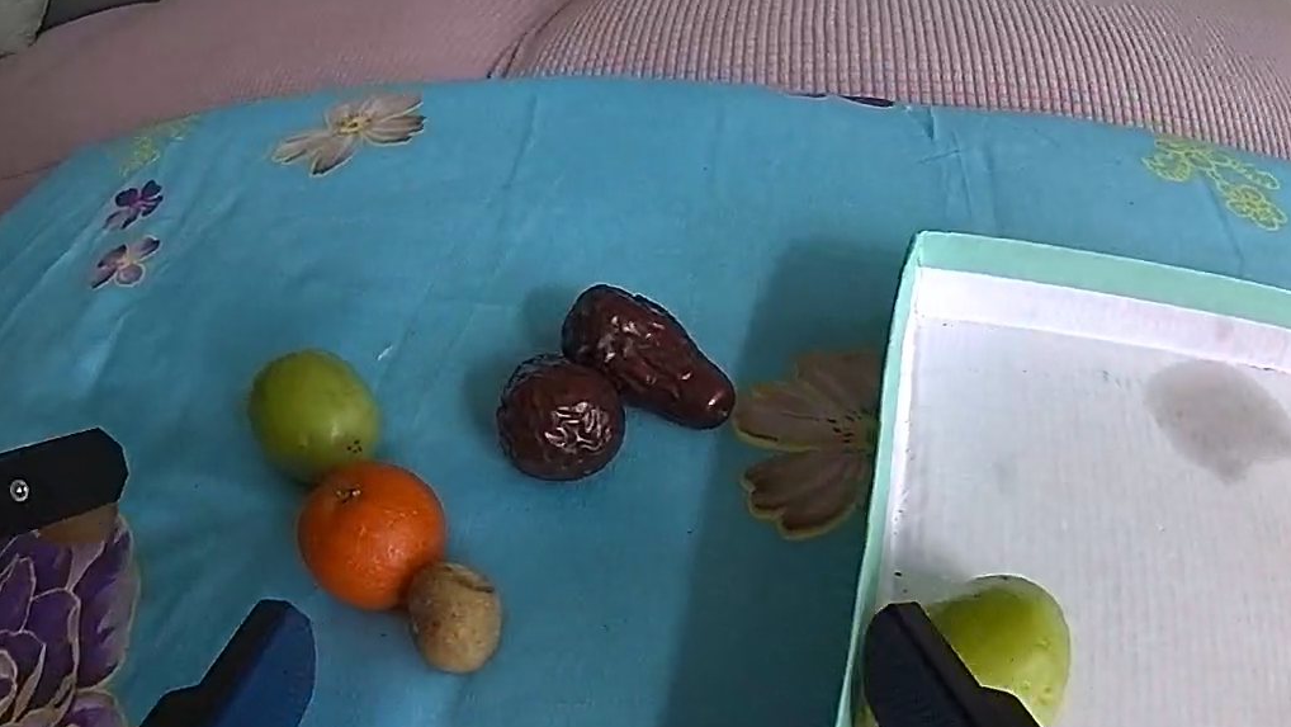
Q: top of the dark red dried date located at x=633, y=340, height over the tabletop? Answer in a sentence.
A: Its top is 25 mm up.
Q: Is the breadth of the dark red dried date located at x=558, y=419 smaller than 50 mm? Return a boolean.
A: True
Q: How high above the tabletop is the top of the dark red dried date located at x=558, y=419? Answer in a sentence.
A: Its top is 23 mm up.
